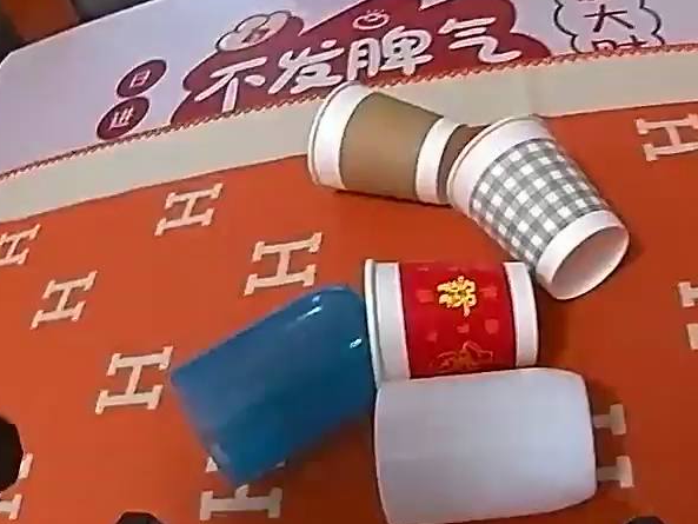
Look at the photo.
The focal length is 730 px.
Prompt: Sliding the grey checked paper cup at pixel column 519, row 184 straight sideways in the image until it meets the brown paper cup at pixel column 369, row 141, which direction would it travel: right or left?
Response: left

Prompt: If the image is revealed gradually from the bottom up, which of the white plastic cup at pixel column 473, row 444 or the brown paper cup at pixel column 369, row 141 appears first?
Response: the white plastic cup

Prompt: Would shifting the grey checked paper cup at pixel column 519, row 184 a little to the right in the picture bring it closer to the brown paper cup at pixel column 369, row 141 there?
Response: no

